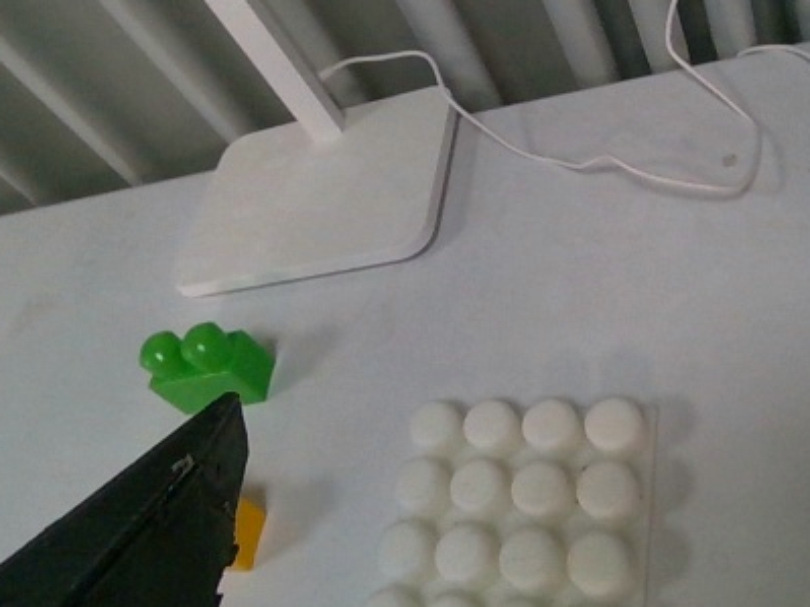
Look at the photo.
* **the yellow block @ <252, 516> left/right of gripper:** left
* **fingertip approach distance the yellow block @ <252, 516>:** 22 cm
